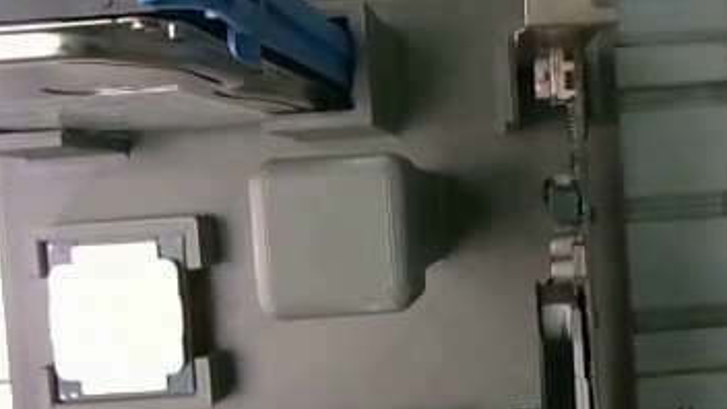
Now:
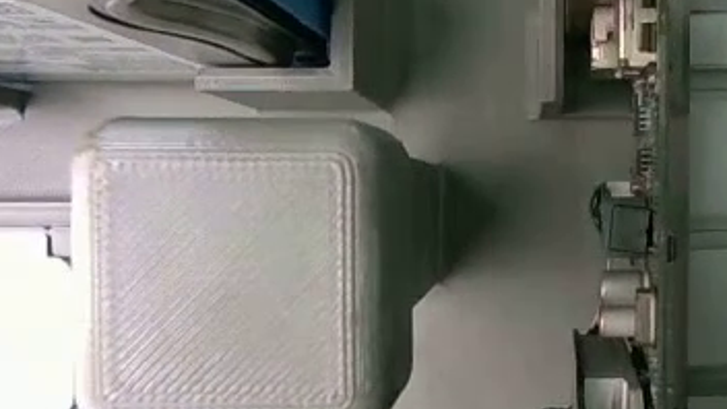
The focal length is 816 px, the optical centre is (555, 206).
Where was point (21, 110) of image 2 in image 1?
[127, 153]
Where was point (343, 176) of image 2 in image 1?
[381, 182]
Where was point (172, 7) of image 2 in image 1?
[257, 82]
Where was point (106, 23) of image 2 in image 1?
[220, 97]
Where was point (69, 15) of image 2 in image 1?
[198, 95]
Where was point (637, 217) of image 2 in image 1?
[571, 197]
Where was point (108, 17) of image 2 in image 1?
[223, 94]
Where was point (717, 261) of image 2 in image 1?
[646, 231]
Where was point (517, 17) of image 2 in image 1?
[486, 59]
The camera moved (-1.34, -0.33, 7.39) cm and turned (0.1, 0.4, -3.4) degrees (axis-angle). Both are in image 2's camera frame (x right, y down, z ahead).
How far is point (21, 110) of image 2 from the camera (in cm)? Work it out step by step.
Match in image 1: (127, 153)
Lens distortion: too large to triangulate
Estimated depth ≈ 20.3 cm
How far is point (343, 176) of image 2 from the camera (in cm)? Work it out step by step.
Match in image 1: (381, 182)
Lens distortion: small
Without the rotation = (381, 182) rotated by (-0.1, -0.4, 3.4) degrees = (377, 173)
Parallax in x = 377 - 343 = 34 px
Pixels from centre = 377 - 555 = -178 px
Depth = (focal length · move right - pixels from centre · move ahead) / parallax = (816 · (-1.34) - (-178) · 7.39) / 34 = (-1093.44 - (-1315.42)) / 34 = 221.98 / 34 = 6.5 cm
